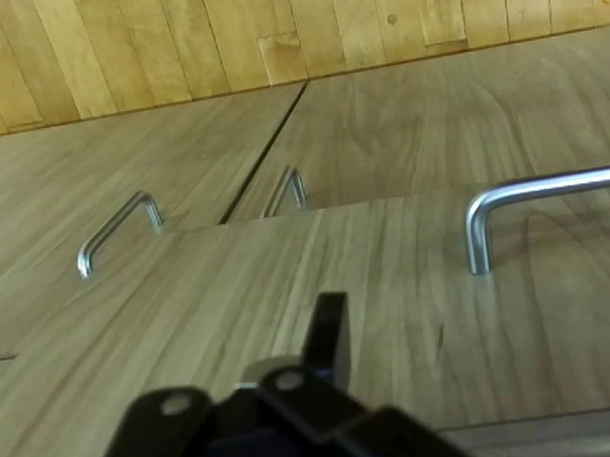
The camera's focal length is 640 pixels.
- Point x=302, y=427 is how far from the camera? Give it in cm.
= 10.3
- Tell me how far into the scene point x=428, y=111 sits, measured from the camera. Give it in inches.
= 23.9
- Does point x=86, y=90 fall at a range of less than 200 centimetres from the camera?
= Yes.
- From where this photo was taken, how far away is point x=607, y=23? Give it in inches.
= 33.6
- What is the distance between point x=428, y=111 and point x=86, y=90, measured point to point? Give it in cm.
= 61.5
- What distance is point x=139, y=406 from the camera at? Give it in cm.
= 11.2
